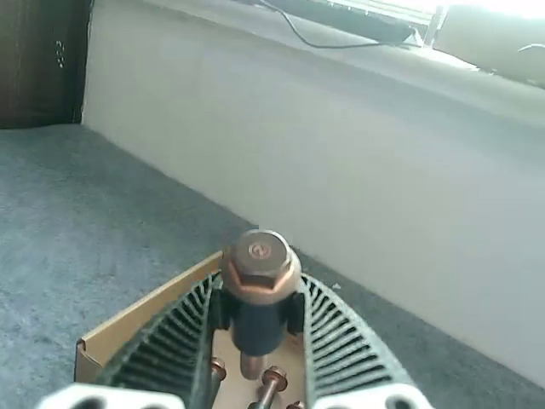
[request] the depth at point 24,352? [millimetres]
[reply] approx. 272 mm
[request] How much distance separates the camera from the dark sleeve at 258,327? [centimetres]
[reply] approx. 11.6 cm
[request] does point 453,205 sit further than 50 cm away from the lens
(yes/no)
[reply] no
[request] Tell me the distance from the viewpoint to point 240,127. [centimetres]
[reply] approx. 51.0 cm
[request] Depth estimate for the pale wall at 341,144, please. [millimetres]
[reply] approx. 438 mm
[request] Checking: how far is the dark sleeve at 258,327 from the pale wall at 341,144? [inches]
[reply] approx. 13.7 in
